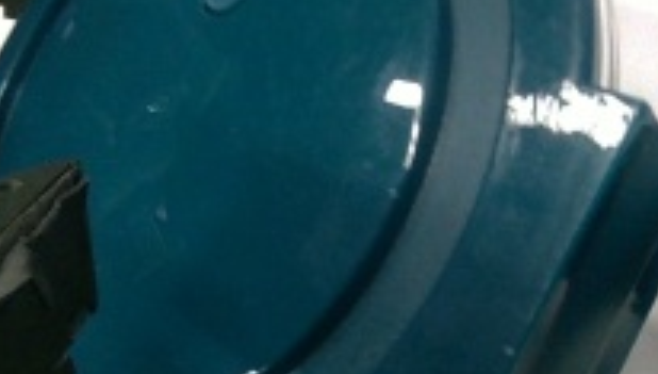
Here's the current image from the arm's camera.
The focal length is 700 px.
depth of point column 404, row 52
9.4 cm

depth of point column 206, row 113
11.7 cm

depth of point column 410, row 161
8.8 cm

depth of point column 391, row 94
9.3 cm

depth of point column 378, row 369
8.4 cm

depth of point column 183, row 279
10.8 cm

